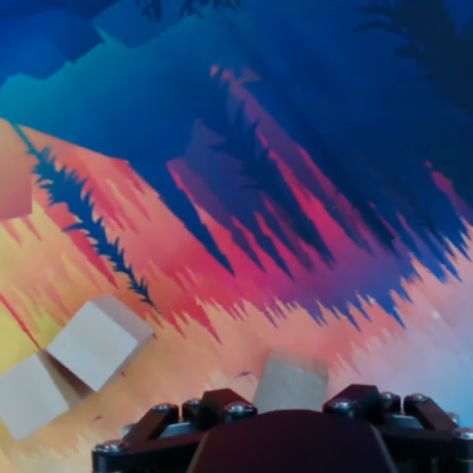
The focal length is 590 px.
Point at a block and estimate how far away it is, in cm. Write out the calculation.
Position in the image: (103, 337)
Opposite edges: (74, 372), (128, 308)
Size in the image = √((128 − 74)² + (372 − 308)²) = 84 px
True size ≈ 3.8 cm
Depth = focal length × true size / size in the image = 590 × 3.8 / 84 = 26.7 cm
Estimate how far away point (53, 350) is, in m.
0.270
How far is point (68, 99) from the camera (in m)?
0.296
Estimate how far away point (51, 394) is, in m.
0.271
